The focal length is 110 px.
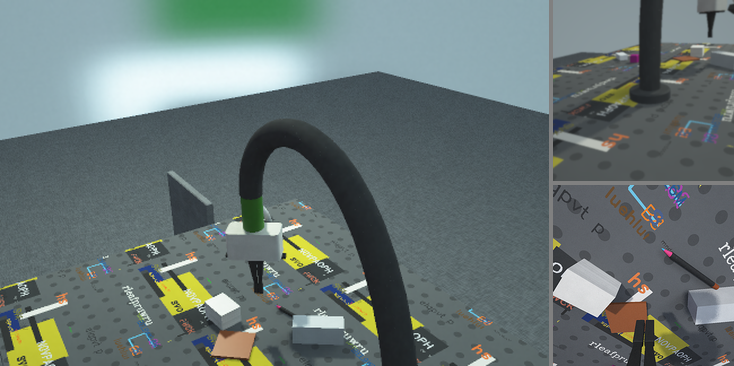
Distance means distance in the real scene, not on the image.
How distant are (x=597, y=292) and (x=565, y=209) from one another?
0.112m

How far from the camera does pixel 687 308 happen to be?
21.4cm

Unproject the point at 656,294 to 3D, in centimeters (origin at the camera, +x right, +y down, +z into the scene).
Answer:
(2.4, 3.4, 20.2)

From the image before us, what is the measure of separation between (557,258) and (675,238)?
177 millimetres

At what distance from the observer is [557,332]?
0.845ft

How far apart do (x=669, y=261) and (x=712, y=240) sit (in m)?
0.068

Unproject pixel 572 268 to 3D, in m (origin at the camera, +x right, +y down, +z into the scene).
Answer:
(-0.087, -0.008, 0.149)

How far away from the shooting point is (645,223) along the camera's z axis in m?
0.151

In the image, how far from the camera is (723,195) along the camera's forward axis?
0.429 feet

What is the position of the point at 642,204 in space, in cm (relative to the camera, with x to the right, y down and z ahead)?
(-0.1, -8.9, 14.2)

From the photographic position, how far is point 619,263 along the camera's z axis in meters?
0.179

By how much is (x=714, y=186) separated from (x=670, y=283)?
14.2cm

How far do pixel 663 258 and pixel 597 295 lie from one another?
108 mm

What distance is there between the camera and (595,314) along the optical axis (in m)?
0.177

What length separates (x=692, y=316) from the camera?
0.187 metres

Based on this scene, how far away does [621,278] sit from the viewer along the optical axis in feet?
0.627

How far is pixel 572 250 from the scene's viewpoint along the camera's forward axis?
17.4 cm
